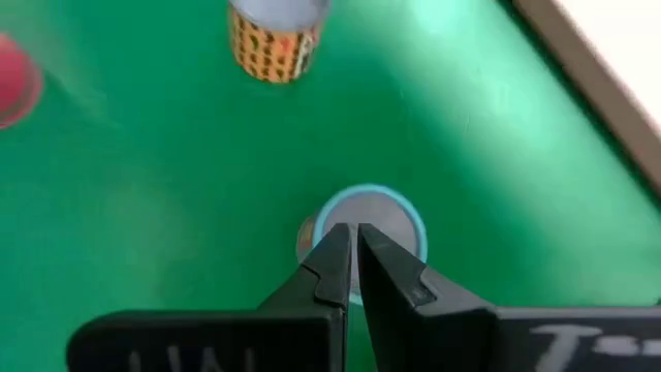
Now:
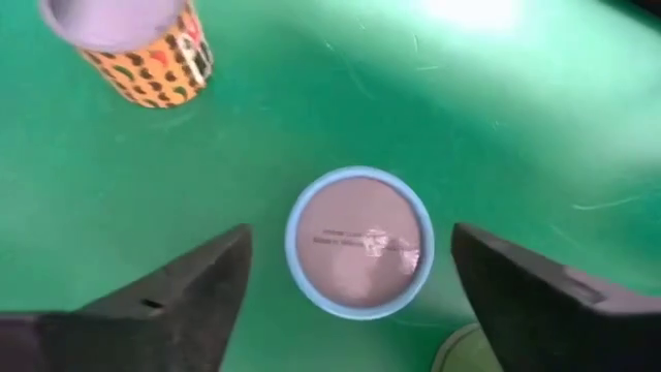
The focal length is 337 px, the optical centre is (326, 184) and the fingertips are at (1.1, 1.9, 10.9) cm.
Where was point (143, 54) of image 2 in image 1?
[276, 36]
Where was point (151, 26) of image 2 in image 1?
[293, 21]
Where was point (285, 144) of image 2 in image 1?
[337, 150]
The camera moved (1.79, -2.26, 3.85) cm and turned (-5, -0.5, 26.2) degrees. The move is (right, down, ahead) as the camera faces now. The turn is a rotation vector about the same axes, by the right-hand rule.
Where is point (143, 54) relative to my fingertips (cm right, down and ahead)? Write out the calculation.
Match in image 1: (276, 36)
Lens distortion: small
Corrected for the turn = (276, 36) rotated by (5, 0.5, -26.2) degrees = (208, 40)
Shift in x = 208 - 143 = 65 px
Pixels from centre = 208 - 326 = -118 px
Depth = (focal length · move right - pixels from centre · move ahead) / shift = (337 · 1.79 - (-118) · 3.85) / 65 = (603.23 - (-454.3)) / 65 = 1057.53 / 65 = 16.3 cm
Right of the camera ≈ -9.0 cm
Down from the camera ≈ -6.4 cm
From the fingertips = (right, down, depth) - fingertips = (-9.0, -6.4, 16.3) - (1.1, 1.9, 10.9) = (-10.1, -8.3, 5.4) cm
Between the fingers? no
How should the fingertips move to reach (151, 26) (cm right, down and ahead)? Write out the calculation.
Match in image 1: (293, 21)
Lens distortion: small
Corrected for the turn = (293, 21) rotated by (5, 0.5, -26.2) degrees = (216, 17)
Shift in x = 216 - 151 = 65 px
Pixels from centre = 216 - 326 = -110 px
Depth = (focal length · move right - pixels from centre · move ahead) / shift = (337 · 1.79 - (-110) · 3.85) / 65 = (603.23 - (-423.5)) / 65 = 1026.73 / 65 = 15.8 cm
Right of the camera = (x - centre x) · depth / focal length = (151 - 326) · 15.8 / 337 = -8.2 cm
Down from the camera = (y - centre y) · depth / focal length = (26 - 184) · 15.8 / 337 = -7.4 cm
From the fingertips = (right, down, depth) - fingertips = (-8.2, -7.4, 15.8) - (1.1, 1.9, 10.9) = (-9.3, -9.3, 4.9) cm
Between the fingers? no
